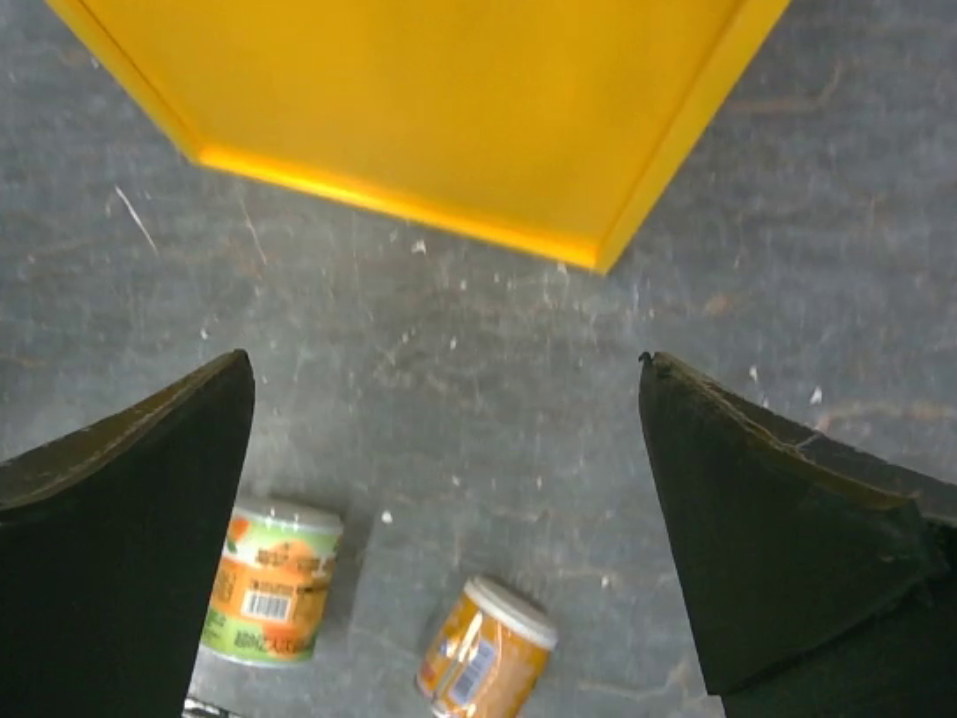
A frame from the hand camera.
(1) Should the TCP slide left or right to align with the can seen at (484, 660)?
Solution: For the can seen at (484, 660), it's right.
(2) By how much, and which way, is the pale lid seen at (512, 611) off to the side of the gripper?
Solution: Maybe 3.9 centimetres right.
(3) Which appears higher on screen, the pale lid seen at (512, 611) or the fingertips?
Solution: The fingertips are higher in the photo.
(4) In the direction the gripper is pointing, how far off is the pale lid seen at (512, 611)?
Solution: That'd be 3.2 centimetres.
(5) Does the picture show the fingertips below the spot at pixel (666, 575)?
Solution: No.
